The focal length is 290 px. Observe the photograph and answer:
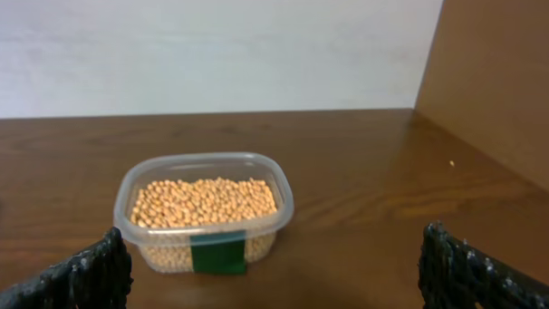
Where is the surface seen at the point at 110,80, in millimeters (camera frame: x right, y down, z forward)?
(-299, -136, 528)

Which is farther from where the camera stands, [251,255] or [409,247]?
[409,247]

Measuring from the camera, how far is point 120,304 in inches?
3.42

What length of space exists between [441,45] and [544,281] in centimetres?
48.8

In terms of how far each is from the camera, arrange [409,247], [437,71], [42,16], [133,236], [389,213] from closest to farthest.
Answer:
[133,236] < [409,247] < [389,213] < [42,16] < [437,71]

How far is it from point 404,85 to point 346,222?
45.8cm

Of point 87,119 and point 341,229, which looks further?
point 87,119

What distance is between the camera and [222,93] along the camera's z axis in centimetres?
58.9

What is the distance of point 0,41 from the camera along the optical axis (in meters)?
0.46

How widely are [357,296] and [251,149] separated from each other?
11.20 inches

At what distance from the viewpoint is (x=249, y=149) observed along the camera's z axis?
0.49 metres

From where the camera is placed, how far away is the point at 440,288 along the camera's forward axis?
88 millimetres

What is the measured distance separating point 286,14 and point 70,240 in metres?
0.49

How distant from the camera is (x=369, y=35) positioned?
0.60m

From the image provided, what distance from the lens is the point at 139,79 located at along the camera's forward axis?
53.9 centimetres

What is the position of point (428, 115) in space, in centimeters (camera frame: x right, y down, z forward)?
(34.8, -8.8, 66.7)

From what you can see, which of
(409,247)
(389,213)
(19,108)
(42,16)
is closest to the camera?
(409,247)

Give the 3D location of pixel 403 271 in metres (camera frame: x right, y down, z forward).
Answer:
(0.129, 0.117, 0.295)

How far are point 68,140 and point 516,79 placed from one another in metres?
0.75

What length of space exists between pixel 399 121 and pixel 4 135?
73.5 cm

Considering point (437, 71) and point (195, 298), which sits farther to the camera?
point (437, 71)

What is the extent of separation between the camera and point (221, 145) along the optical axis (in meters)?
0.49

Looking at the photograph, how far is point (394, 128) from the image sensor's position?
59.6 centimetres
